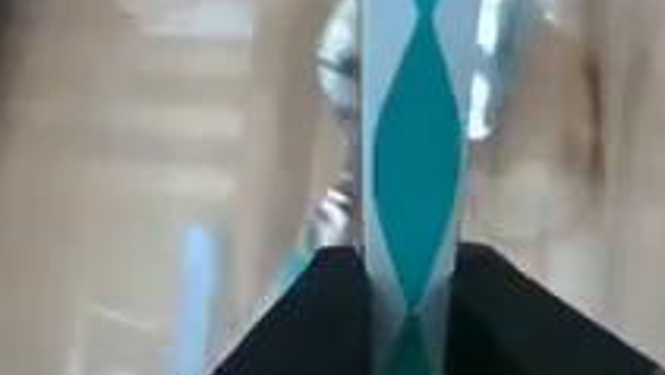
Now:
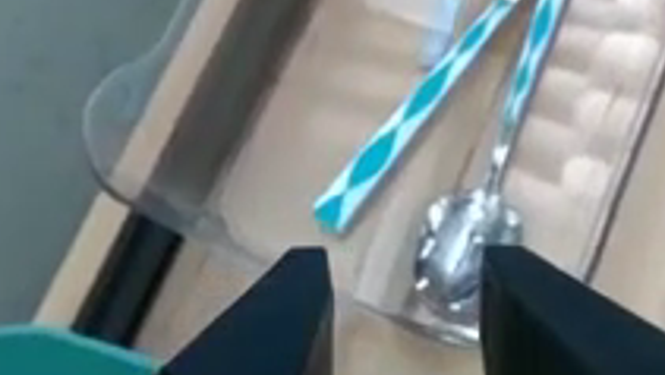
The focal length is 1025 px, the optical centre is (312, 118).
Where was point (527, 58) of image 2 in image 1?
hidden
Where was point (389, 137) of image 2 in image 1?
out of view
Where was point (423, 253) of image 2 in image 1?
out of view
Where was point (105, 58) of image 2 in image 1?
out of view
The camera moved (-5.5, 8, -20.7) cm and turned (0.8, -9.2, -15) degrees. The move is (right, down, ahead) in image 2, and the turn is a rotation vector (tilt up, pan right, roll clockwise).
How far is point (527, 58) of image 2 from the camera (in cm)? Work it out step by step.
Match in image 1: hidden, so can't triangulate
Depth ≈ 41.3 cm
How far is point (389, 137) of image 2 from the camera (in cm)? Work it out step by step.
Match in image 1: out of view, so can't triangulate
Depth ≈ 41.0 cm
